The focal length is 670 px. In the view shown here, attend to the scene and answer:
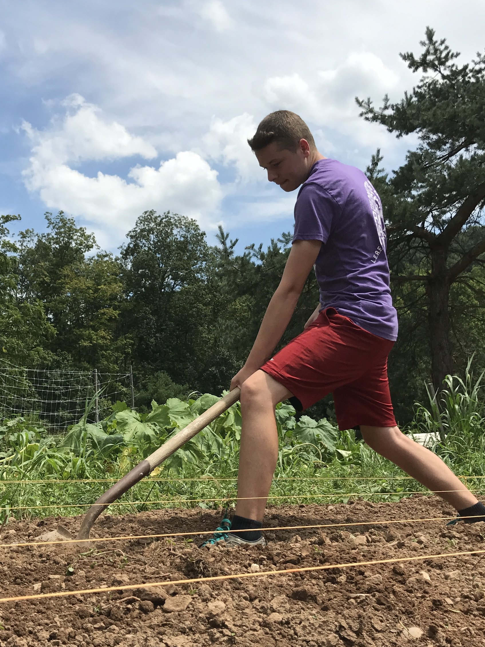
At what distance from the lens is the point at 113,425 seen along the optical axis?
197 inches

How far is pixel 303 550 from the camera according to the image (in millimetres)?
2368

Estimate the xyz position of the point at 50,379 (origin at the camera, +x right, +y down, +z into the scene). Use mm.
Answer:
(-7718, 2275, 26624)

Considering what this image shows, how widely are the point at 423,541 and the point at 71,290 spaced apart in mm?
33608

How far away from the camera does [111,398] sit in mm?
32376

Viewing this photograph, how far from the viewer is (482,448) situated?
5.59 metres

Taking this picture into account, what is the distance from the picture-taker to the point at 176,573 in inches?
83.7

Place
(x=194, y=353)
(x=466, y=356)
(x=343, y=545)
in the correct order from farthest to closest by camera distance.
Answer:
(x=194, y=353) → (x=466, y=356) → (x=343, y=545)

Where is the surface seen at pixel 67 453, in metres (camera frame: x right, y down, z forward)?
(-1.23, 0.91, 4.62)

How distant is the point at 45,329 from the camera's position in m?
28.4

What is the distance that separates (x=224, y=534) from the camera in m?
2.43

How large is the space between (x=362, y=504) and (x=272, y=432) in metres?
1.48

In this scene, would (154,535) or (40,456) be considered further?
(40,456)

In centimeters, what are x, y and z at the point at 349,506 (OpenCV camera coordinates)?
(57, 98, 359)

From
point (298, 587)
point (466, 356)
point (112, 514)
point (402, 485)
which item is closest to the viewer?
point (298, 587)

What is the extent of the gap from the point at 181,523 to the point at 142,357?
34923mm

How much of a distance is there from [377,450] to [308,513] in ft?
1.71

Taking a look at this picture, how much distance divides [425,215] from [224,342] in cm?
2130

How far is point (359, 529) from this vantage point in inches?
117

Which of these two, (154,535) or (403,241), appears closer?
(154,535)

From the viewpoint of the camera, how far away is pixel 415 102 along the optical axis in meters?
14.3

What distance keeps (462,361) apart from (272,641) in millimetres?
17012

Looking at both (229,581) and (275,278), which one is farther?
(275,278)
